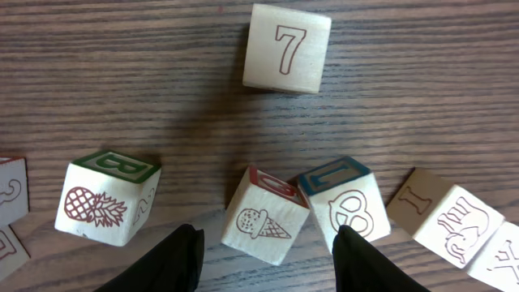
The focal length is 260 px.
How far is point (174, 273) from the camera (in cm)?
7.3
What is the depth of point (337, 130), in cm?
13.8
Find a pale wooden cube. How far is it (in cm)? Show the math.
Position in the image: (289, 32)
Endpoints: (247, 44), (324, 55)
Apparent size = √((324 − 247)² + (55 − 44)²) = 78 px
True size ≈ 3.0 cm
Distance = focal length × true size ÷ apparent size = 260 × 3.0 ÷ 78 = 10.0 cm
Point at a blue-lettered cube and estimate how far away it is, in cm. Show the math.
Position in the image: (339, 186)
Endpoints: (315, 215), (378, 191)
Apparent size = √((378 − 315)² + (215 − 191)²) = 67 px
True size ≈ 2.9 cm
Distance = focal length × true size ÷ apparent size = 260 × 2.9 ÷ 67 = 11.3 cm
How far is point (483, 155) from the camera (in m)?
0.143
